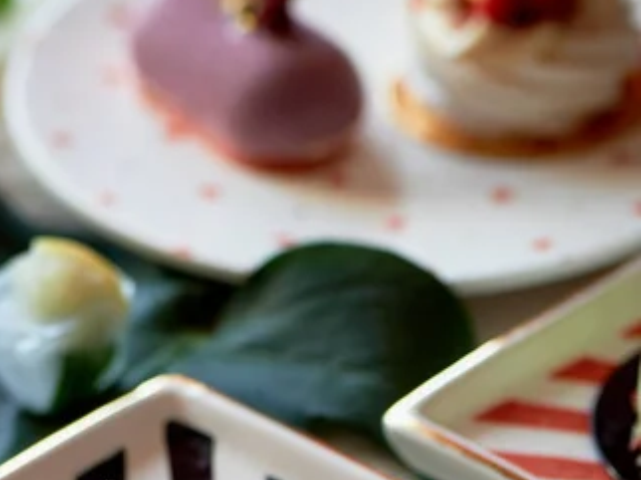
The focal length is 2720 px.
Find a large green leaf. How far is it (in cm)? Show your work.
Location: (319, 335)
Endpoints: (124, 371), (466, 319)
Size in the image = sqrt((466 - 124)**2 + (371 - 319)**2) = 346 px
Physical size ~ 9.7 cm
Distance from the camera = focal length * physical size / size in the image = 2720 * 9.7 / 346 = 76.3 cm
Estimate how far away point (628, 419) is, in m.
0.732
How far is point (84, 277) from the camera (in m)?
0.749
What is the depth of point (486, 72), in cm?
86.4
